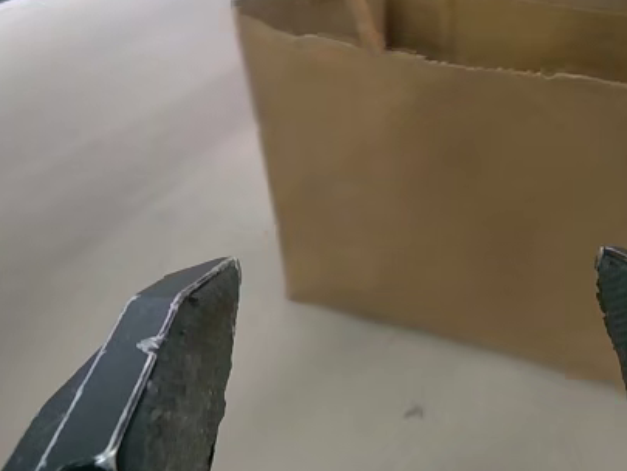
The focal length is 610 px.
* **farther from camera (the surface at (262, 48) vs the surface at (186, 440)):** The surface at (262, 48)
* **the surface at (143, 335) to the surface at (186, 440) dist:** 14 mm
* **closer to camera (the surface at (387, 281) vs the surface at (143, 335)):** The surface at (143, 335)
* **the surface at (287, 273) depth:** 283 mm
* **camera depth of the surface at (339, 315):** 289 mm
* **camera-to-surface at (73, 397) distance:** 66 mm
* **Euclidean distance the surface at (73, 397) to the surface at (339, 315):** 227 mm
